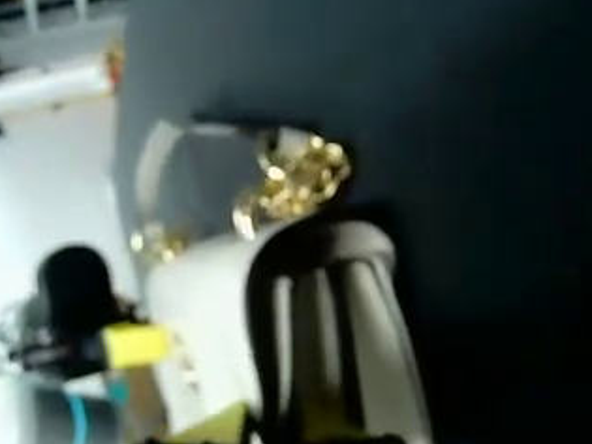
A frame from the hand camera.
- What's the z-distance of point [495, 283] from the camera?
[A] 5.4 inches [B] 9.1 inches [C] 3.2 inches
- [C]
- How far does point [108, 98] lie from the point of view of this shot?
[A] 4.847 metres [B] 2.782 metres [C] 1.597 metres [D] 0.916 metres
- [B]
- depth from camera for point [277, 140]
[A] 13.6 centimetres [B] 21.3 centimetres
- [A]
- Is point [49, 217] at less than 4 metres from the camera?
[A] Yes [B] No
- [A]
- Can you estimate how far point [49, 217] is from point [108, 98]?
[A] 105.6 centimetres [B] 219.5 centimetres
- [A]
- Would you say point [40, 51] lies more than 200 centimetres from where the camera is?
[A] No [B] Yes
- [B]
